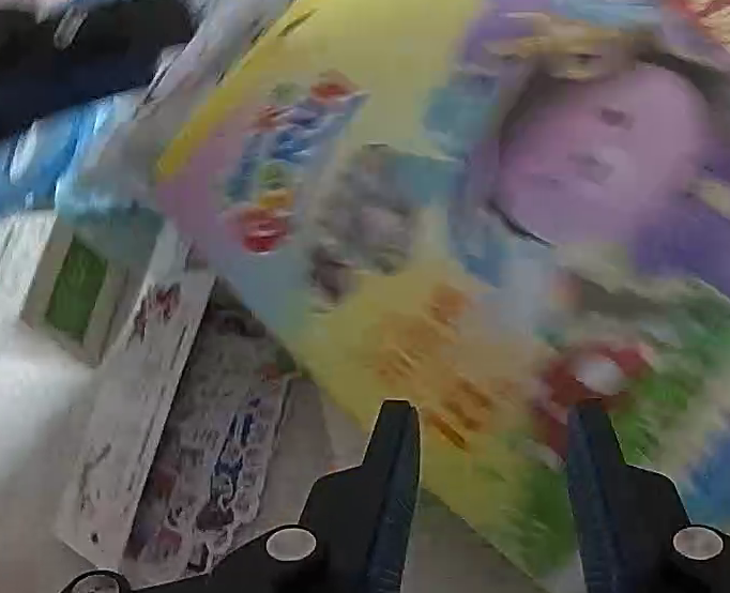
How far away from the viewer does pixel (569, 377) sit?
Options: 0.578 metres | 0.286 metres | 0.141 metres
Answer: 0.141 metres
Less than 0.1 metres from the camera: is that where the yellow cartoon crayon box near (536, 209) is?
Options: No | Yes
Answer: No
distance from camera to pixel (592, 216)?
Options: 0.144 metres | 0.239 metres
Answer: 0.144 metres
